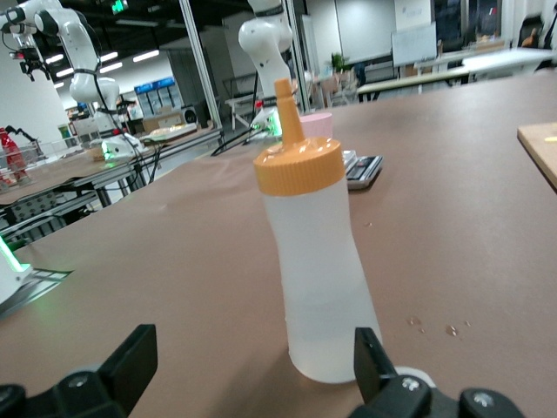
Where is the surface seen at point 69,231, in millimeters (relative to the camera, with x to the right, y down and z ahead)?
(-445, 43, 703)

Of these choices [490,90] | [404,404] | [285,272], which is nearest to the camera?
[404,404]

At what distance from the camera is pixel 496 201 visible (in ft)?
1.405

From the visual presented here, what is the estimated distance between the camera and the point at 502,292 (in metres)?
0.277

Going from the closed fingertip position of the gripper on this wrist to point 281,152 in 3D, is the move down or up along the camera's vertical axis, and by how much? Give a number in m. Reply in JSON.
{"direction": "up", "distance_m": 0.092}

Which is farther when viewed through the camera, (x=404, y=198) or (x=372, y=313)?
(x=404, y=198)

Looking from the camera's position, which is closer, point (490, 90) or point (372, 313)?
point (372, 313)

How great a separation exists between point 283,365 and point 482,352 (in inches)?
5.53

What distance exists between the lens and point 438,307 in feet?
0.908

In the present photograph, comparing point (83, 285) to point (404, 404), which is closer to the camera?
point (404, 404)

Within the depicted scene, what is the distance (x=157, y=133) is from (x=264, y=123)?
103.4cm

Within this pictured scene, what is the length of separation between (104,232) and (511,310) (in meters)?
0.647

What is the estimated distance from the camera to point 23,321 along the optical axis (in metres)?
0.393

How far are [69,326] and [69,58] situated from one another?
167.4cm

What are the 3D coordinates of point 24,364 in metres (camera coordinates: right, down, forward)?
(-0.245, 0.147, 0.319)

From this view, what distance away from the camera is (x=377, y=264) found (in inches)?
13.92

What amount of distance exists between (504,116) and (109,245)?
0.955 m

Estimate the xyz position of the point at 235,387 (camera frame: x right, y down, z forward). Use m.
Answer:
(-0.033, 0.129, 0.245)

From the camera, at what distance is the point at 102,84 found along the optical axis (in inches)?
64.18

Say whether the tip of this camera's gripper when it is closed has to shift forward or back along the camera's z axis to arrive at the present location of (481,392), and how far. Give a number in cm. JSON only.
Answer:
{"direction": "back", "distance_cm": 6.7}

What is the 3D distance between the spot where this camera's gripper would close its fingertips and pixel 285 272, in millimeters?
61

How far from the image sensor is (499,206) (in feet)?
1.361

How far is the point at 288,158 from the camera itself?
0.180 metres

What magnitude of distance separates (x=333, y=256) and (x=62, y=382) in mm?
141

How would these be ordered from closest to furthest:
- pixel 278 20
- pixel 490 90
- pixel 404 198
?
pixel 404 198, pixel 278 20, pixel 490 90

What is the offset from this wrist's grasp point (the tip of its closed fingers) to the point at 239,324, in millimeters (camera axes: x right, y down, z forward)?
(-27, 45, 146)

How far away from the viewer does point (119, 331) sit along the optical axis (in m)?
0.337
